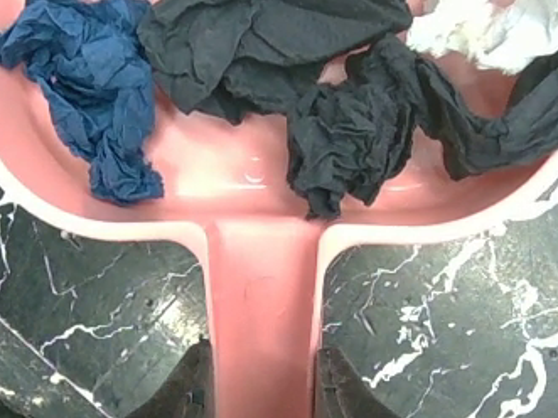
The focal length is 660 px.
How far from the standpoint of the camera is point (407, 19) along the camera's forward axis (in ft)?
0.469

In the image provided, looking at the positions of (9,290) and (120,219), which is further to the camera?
(9,290)

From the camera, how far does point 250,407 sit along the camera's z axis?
0.142 meters

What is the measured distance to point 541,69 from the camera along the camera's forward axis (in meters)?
0.135

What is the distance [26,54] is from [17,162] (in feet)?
0.086

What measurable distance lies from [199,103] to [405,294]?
0.499 ft

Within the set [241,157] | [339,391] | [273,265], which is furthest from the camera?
[241,157]

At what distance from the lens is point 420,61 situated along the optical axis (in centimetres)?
14.0

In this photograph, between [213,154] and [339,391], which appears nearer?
[339,391]

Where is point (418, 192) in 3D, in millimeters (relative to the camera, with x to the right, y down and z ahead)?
(33, -4, 157)

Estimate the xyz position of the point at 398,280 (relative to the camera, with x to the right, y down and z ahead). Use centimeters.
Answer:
(5.0, 3.0, 27.5)

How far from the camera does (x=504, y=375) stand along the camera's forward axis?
10.67 inches

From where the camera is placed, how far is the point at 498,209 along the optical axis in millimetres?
136

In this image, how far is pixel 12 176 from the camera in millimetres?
142

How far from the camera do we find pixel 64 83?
0.502 ft

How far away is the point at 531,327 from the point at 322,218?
0.165m

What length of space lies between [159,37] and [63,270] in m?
0.161

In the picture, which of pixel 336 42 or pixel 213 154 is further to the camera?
pixel 213 154

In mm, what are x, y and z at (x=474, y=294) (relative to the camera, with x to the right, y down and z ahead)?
(81, 36, 273)

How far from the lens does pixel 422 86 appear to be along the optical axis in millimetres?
142

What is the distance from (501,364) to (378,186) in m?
0.161

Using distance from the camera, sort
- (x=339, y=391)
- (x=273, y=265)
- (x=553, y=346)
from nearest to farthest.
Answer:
(x=339, y=391) → (x=273, y=265) → (x=553, y=346)

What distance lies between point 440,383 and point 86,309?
153 millimetres
